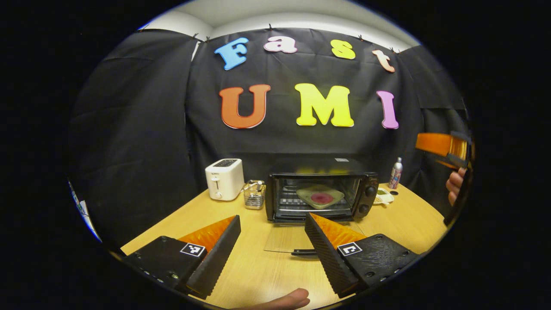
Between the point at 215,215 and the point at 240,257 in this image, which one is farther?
the point at 215,215

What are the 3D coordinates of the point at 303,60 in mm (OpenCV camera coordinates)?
(191, -699, 653)

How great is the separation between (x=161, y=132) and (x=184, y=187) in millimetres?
409

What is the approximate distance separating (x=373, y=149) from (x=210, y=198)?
0.933m

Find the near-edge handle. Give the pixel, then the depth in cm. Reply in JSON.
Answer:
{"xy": [304, 252], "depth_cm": 22.4}

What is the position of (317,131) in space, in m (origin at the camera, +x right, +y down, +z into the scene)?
(0.238, -0.161, 0.714)

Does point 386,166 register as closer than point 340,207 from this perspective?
No

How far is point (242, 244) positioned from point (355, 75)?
3.698 ft

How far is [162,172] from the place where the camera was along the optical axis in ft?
1.940

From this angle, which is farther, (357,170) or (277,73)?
(277,73)

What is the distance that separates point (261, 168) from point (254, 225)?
17.35 inches

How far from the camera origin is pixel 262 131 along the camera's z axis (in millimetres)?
755

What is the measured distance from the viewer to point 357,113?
67.2 centimetres

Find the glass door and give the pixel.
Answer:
[286, 237]

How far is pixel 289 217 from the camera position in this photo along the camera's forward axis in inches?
15.09

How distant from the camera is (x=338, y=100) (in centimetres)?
67.4

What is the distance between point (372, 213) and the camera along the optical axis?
361 millimetres

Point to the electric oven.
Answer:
(320, 189)

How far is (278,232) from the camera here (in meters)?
0.348

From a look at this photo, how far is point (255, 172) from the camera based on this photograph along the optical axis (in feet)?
2.616
